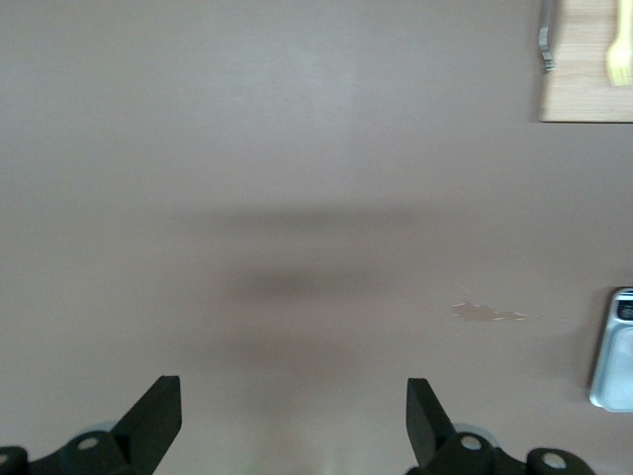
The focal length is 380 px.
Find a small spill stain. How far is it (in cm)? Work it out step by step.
Position in the image: (469, 311)
Endpoints: (453, 309), (525, 315)
Size in pixels = sqrt((525 - 453)^2 + (315 - 309)^2) = 72 px
Real size ≈ 11.3 cm
Distance = focal length * real size / size in pixels = 380 * 11.3 / 72 = 59.6 cm
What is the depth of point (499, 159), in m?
0.518
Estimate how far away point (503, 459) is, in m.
0.103
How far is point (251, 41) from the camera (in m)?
0.471
